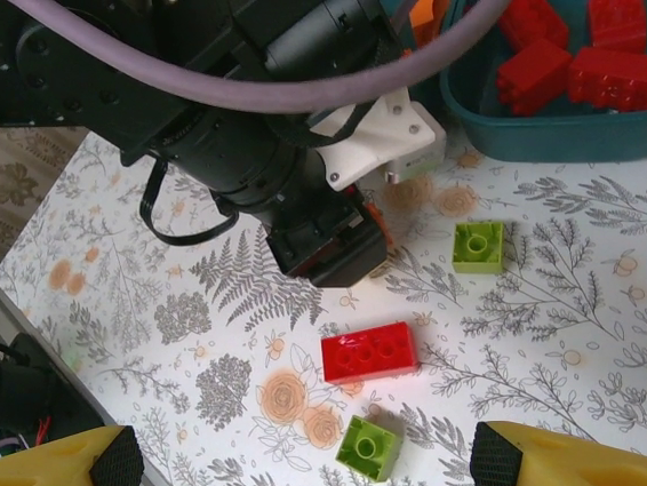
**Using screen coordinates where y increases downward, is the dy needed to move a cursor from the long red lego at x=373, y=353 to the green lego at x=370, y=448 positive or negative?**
positive

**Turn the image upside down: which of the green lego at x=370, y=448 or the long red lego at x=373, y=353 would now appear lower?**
the long red lego

